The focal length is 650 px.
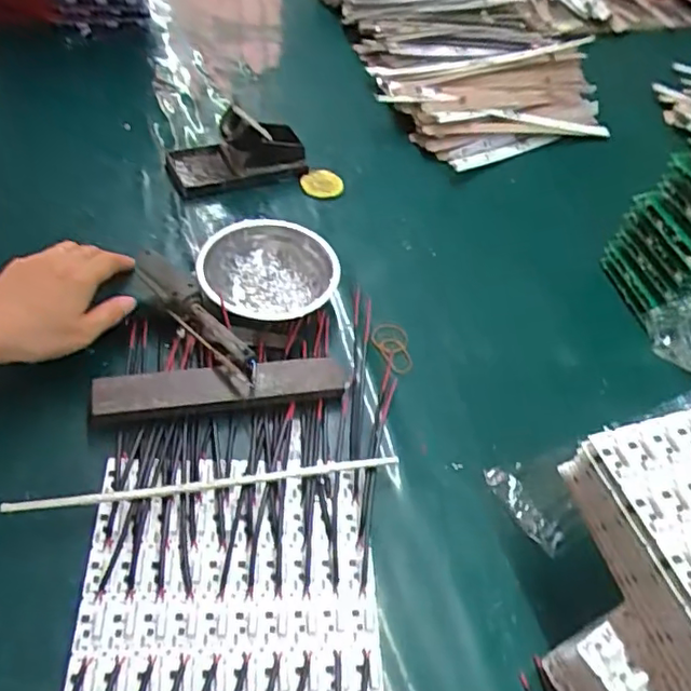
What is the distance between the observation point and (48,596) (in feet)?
1.391

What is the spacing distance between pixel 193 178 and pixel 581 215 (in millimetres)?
450

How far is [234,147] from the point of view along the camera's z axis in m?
0.694

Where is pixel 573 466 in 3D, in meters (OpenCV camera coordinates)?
(0.155, 0.082, 0.438)

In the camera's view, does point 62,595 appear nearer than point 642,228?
Yes

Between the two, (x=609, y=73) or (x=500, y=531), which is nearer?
(x=500, y=531)

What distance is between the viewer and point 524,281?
0.710m

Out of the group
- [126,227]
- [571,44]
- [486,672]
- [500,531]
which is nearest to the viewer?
[486,672]

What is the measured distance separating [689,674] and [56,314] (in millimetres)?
471

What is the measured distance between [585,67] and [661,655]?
777mm

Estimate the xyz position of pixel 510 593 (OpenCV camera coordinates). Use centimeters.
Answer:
(12.1, 18.3, 47.6)

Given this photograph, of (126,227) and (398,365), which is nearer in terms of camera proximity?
(398,365)

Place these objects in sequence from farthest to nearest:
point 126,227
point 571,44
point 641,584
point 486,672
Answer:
point 571,44 → point 126,227 → point 486,672 → point 641,584

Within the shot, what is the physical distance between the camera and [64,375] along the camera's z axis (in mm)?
531

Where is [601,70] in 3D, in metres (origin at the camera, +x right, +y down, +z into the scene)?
(0.359, -0.384, 0.903)

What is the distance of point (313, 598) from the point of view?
447mm

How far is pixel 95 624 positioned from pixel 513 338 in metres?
0.450

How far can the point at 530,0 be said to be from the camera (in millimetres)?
973

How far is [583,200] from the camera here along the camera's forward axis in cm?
78.1

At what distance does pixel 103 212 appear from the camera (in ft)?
2.242

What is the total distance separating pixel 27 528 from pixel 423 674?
11.47 inches

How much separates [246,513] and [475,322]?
1.044 feet

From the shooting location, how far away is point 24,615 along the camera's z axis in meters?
0.415
